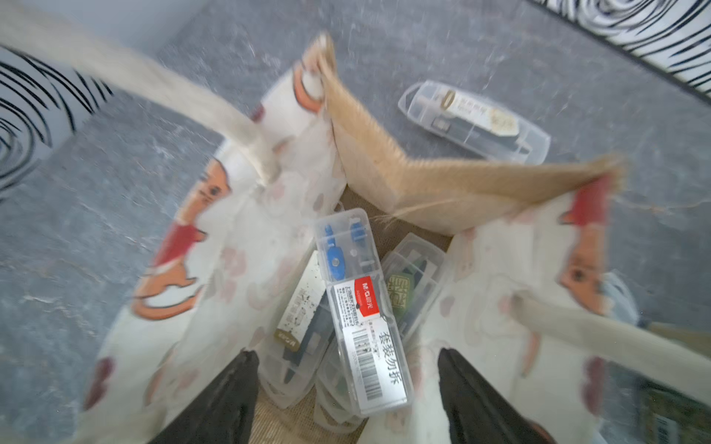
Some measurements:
camera to point (310, 396) distance pls
Answer in inches. Roughly is fine. Just the number.
8
camera to point (353, 72) distance pls
Answer in inches. Roughly is fine. Just the number.
11
camera to point (275, 325) distance pls
Answer in inches. Roughly is fine. Just the number.
8
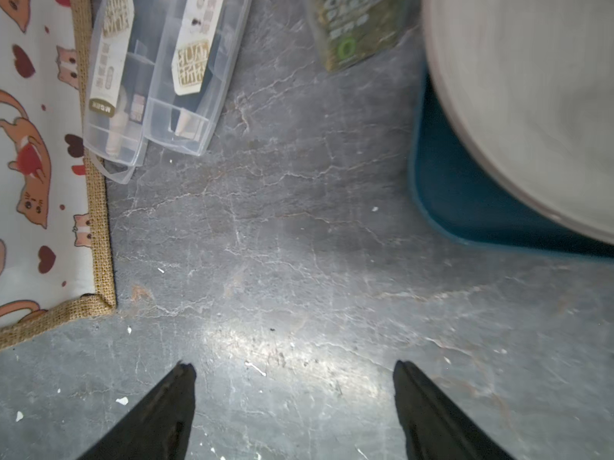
camera to point (423, 206) distance pls
Answer in inches. Roughly is fine. Just the number.
5
camera to point (403, 287) distance pls
Answer in inches. Roughly is fine. Just the number.
6
camera to point (215, 288) distance pls
Answer in inches. Roughly is fine. Just the number.
7
